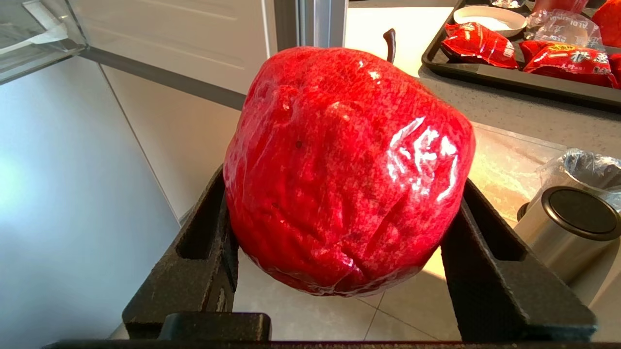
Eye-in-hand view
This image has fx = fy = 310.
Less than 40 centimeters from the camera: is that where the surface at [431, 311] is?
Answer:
No
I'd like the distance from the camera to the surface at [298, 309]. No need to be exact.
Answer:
101 centimeters
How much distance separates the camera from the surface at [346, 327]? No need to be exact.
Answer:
97 centimeters
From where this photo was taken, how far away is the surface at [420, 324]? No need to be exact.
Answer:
98 centimeters
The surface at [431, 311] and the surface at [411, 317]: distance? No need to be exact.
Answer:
7 centimeters
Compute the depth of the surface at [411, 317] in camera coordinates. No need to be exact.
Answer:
99 centimeters
